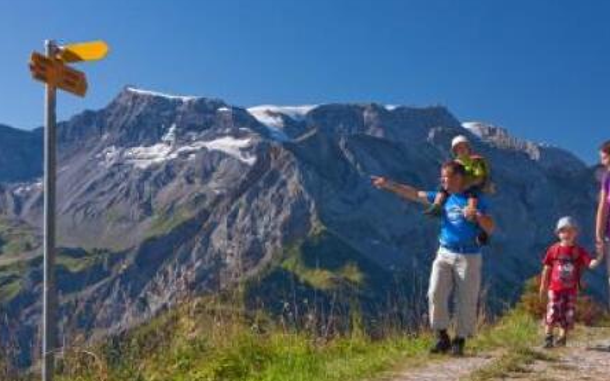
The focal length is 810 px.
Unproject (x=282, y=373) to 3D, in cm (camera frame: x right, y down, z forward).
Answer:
(-26, 208, 913)

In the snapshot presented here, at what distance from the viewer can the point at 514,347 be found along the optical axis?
1191 centimetres

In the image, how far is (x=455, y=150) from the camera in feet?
38.7

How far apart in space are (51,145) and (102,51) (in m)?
0.84

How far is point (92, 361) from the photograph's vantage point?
27.0 ft

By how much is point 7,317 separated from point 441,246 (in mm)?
5665

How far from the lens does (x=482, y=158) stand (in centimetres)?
1119

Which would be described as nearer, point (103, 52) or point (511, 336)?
point (103, 52)

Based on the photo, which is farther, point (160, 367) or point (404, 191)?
point (404, 191)

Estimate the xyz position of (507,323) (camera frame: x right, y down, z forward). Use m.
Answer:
(3.97, 2.61, 15.65)

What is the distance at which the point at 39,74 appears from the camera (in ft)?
20.4

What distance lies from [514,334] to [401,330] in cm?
214

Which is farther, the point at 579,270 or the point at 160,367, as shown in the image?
the point at 579,270

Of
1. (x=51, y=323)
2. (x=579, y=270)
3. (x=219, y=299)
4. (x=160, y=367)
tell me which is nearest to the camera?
(x=51, y=323)

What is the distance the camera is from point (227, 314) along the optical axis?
1044cm

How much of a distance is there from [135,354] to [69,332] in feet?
3.31

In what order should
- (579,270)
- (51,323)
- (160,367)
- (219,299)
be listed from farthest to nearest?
(579,270) > (219,299) > (160,367) > (51,323)

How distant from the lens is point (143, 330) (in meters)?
9.95

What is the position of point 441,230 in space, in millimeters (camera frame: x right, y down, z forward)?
(1839, 536, 10782)

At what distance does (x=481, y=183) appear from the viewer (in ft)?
35.9

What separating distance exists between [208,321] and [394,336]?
353 centimetres

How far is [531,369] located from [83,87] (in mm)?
6504

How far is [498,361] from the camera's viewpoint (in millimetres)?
10191
